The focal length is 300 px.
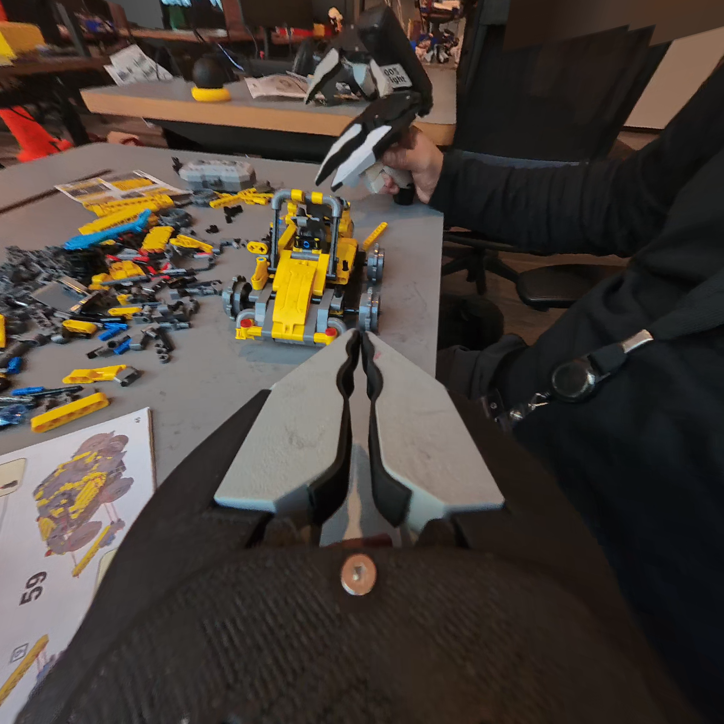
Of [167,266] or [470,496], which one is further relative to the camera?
[167,266]

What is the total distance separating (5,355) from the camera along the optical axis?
22.6cm

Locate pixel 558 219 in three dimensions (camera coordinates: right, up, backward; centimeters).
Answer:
(25.1, 18.1, -38.7)

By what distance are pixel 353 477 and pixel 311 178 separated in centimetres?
55.0

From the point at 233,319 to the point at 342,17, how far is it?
669.7 centimetres

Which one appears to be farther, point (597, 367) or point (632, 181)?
point (632, 181)

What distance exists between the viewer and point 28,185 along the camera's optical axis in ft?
1.570

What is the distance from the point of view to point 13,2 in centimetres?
264.1

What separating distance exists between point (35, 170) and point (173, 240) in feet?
1.428

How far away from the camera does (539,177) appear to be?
39.3cm

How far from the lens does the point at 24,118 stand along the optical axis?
7.480 ft

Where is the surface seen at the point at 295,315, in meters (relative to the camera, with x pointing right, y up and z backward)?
(-0.049, 0.035, -0.226)

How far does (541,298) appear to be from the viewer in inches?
15.72

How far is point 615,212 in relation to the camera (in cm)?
34.8

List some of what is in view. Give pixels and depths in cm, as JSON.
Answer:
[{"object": "yellow vehicle model", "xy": [301, 274], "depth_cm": 23.8}, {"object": "table", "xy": [211, 372], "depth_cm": 23.2}]

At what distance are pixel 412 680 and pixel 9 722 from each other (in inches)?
6.71

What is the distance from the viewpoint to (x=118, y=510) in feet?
0.533

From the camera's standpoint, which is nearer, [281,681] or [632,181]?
[281,681]
